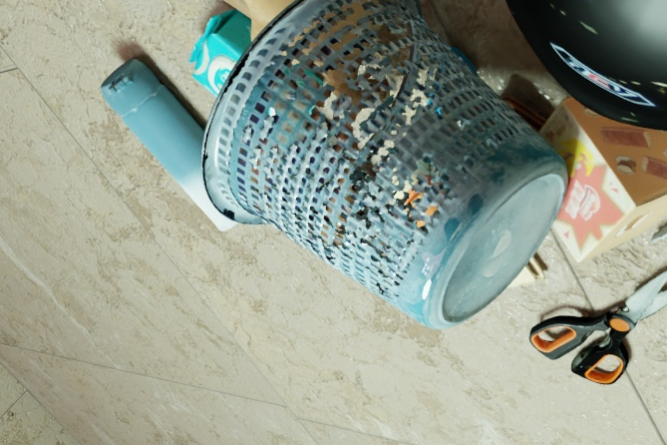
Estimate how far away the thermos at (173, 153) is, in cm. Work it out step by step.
Edges: (108, 77), (237, 223)
True size across the view: about 22.5 cm
Size in the image = sqrt((237 - 108)^2 + (223 - 77)^2) = 195 px
Focal length: about 910 px
Distance from the camera = focal length * true size / size in the image = 910 * 22.5 / 195 = 105.0 cm
